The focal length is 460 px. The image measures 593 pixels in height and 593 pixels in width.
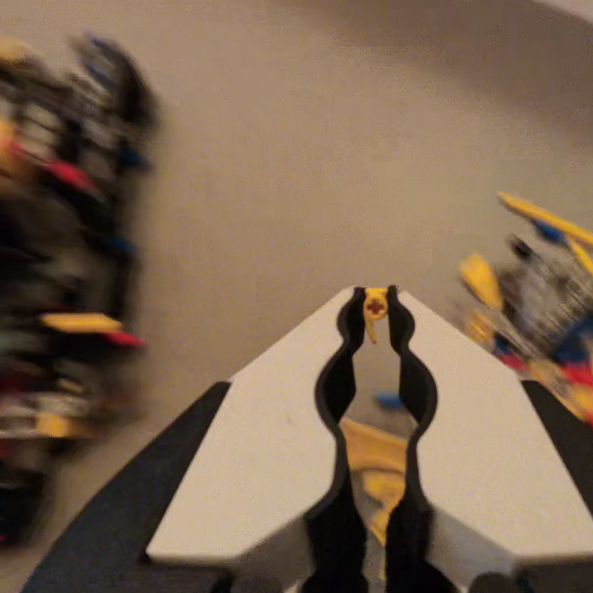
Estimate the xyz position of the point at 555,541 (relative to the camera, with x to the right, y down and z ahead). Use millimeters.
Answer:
(37, 35, 56)

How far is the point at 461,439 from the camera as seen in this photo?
0.075m

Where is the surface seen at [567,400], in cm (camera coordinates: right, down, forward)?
(11.1, 4.3, 16.7)

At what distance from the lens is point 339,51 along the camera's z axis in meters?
0.266

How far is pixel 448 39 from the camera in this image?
25.4cm

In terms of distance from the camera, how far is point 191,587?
6.0 centimetres

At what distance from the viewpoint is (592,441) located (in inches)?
2.76

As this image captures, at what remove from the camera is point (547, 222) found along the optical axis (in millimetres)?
204

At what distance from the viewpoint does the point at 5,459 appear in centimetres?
22.1

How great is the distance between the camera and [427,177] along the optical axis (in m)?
0.231

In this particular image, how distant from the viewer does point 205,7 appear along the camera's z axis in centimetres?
29.4
